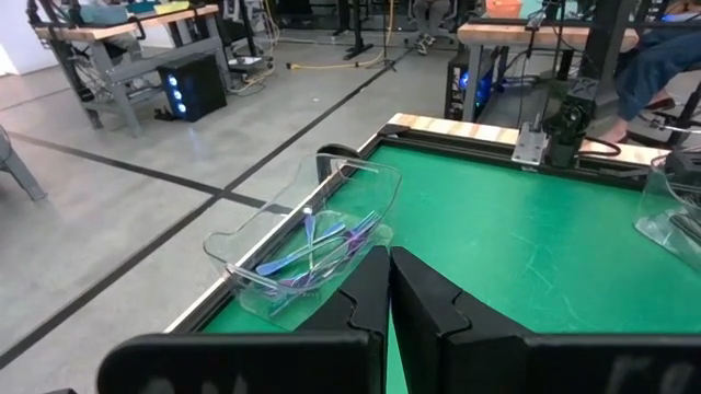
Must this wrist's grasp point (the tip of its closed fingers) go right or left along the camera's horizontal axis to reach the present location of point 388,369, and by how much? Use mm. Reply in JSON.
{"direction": "right", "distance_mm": 27}

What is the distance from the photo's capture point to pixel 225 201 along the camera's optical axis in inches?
82.47

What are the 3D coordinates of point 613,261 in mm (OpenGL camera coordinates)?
(359, -84, -486)

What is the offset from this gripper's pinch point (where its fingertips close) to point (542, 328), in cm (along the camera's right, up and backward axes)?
(21.0, -13.1, -30.2)

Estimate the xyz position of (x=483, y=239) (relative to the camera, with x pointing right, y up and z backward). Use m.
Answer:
(0.197, -0.059, -0.540)

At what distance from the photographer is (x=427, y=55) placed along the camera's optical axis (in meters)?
4.265

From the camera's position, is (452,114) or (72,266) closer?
(72,266)

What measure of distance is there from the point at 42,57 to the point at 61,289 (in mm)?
4381

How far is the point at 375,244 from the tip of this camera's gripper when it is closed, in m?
0.432

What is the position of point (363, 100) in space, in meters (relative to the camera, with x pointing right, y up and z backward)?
(0.081, 0.919, -3.248)

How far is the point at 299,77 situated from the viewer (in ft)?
12.848

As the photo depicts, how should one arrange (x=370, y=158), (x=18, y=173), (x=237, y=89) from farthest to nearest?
(x=237, y=89) → (x=18, y=173) → (x=370, y=158)

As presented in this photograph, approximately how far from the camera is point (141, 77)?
3.074m

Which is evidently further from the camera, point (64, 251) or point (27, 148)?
point (27, 148)

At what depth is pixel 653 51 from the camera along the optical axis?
5.291 feet

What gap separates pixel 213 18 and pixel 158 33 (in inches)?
21.96

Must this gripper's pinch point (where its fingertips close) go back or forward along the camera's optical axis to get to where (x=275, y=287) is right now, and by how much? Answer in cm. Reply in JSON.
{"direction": "forward", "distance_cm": 31.4}

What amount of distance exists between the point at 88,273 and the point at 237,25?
3672 millimetres

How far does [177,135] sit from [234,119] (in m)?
0.478

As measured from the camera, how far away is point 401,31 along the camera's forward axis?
4773 millimetres

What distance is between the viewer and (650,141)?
2.199 metres

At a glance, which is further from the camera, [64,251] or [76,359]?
[64,251]

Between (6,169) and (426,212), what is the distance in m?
2.679

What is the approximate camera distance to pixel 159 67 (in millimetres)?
2889

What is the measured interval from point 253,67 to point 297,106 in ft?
4.148

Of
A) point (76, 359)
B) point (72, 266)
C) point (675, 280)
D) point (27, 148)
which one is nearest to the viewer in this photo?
point (675, 280)

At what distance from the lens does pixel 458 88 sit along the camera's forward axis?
8.313ft
